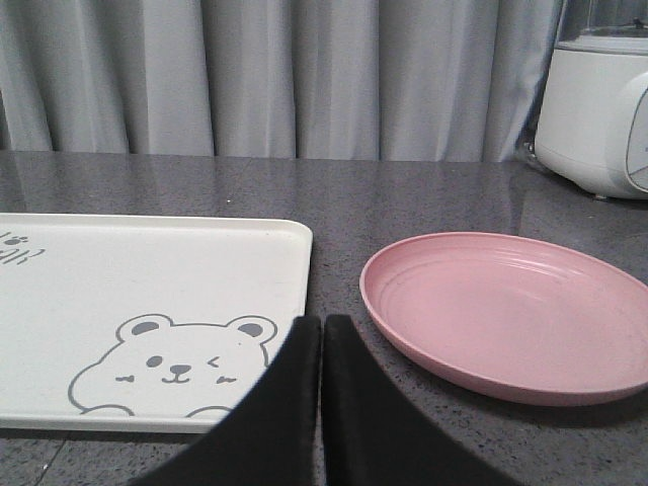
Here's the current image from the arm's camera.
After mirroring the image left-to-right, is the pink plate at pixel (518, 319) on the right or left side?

left

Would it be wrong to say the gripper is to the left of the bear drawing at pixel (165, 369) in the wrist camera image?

yes

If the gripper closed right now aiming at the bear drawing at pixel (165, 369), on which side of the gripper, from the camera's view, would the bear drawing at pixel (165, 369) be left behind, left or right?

left

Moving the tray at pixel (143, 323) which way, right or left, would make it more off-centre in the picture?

left

